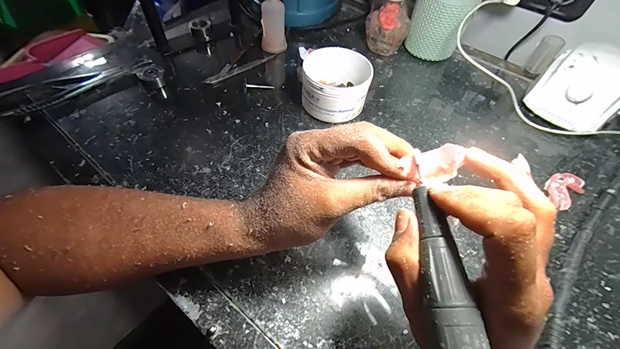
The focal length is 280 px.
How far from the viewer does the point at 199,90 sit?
0.42 meters

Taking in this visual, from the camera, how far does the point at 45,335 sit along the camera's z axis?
90.4 centimetres

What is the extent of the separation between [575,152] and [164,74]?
593 millimetres

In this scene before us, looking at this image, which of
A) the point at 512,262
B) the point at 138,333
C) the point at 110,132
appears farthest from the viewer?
the point at 138,333

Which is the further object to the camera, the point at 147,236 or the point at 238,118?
the point at 238,118

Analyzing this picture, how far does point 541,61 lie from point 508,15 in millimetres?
113

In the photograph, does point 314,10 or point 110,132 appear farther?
point 314,10

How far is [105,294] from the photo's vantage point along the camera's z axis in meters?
0.98

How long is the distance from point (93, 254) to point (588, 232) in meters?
0.47

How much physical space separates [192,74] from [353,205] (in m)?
0.37

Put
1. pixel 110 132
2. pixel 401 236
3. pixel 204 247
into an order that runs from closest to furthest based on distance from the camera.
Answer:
pixel 401 236, pixel 204 247, pixel 110 132

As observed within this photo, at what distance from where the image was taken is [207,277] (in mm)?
268

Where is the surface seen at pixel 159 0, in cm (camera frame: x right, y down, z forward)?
(-39.0, -45.0, 72.9)

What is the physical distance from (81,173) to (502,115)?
0.57 meters

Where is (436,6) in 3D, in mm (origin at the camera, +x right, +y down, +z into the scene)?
(192, -256, 430)

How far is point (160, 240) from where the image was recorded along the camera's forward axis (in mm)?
220

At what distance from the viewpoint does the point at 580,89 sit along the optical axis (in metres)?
0.38

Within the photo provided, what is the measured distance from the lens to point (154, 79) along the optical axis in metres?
0.41

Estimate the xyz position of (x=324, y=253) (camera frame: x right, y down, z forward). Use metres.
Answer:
(0.014, 0.079, 0.283)

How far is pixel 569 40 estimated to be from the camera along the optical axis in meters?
0.46

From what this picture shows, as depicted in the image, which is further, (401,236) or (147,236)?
(147,236)

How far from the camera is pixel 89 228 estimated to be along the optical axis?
0.22 metres

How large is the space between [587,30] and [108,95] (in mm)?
734
